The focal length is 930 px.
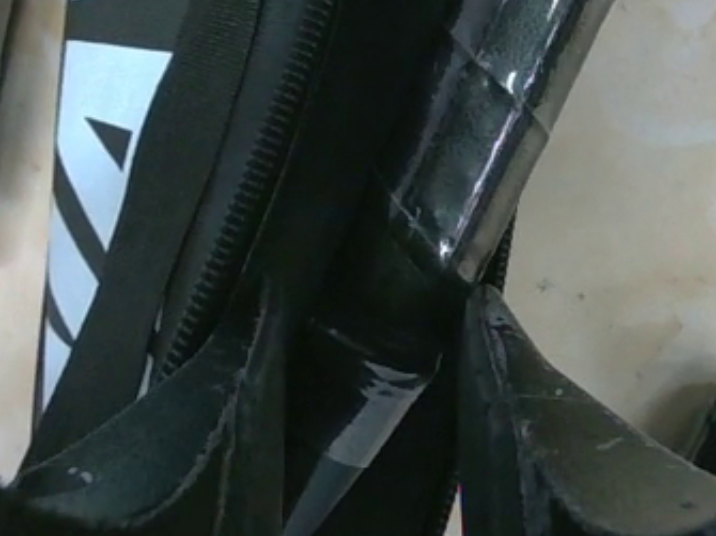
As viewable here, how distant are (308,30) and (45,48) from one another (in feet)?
0.55

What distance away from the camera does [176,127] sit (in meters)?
0.14

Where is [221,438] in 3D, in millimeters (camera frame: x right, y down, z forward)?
(-13, 16, 88)

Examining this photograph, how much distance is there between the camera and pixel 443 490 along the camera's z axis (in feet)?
0.49

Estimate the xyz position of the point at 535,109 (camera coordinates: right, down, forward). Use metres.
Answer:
(0.024, -0.021, 0.122)

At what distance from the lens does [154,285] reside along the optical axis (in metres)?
0.14

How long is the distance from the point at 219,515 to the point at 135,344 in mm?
89

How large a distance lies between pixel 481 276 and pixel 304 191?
29 millimetres

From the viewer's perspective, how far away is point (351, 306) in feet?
0.44

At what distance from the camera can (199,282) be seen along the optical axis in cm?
13.4

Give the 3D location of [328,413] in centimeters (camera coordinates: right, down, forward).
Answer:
(-0.4, 2.1, 13.9)

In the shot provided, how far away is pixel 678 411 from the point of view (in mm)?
193

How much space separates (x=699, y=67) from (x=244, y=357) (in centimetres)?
11.2

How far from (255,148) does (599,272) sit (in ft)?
0.31

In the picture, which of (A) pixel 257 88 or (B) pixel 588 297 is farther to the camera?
(B) pixel 588 297

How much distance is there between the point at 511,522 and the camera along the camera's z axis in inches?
3.20

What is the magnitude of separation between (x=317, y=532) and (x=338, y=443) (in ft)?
0.06

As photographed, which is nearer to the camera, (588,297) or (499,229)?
(499,229)

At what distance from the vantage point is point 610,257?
19.3cm

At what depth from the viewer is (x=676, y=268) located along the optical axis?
7.32 inches
